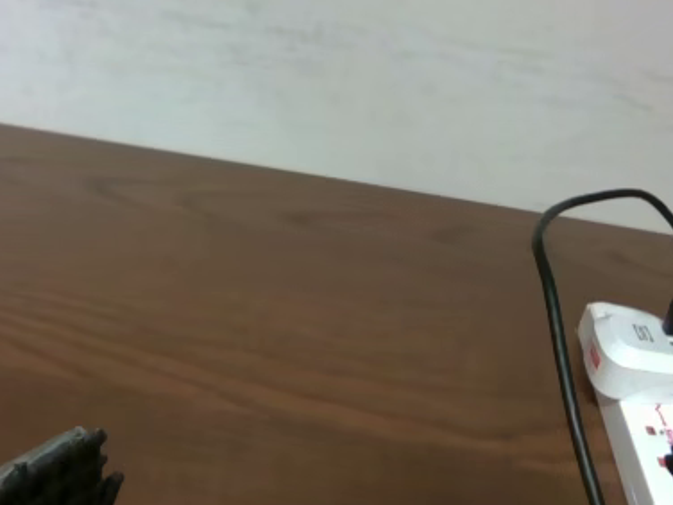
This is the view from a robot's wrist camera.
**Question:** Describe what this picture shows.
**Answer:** A brown wood-grain surface against a pale wall, with a black cable and a white object with red markings at the right, and a dark ridged gripper tip at the lower left.

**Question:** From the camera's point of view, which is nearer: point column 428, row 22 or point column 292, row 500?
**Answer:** Point column 292, row 500.

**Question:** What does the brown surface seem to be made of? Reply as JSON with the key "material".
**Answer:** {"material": "wood or wood-look laminate"}

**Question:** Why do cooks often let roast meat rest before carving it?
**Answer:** Resting helps the meat keep more of its juices when it is cut.

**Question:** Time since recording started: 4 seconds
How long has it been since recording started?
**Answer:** It has been 4 seconds since recording started.

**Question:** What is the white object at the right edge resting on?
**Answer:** The brown wooden surface

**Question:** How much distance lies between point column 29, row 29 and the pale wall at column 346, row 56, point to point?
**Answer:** Around 12.8 in.

